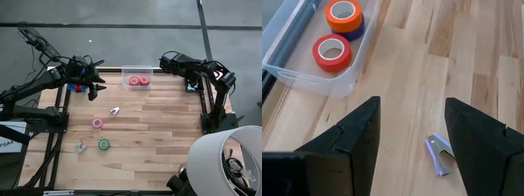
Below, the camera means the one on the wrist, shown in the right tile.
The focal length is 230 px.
how far from the silvery remover @ (441, 154) are the gripper tips right now 0.235 m
how much left or right till im lined up with the red roll @ (332, 53) 0.121 m to the left
The red roll @ (332, 53) — depth? 0.397 m
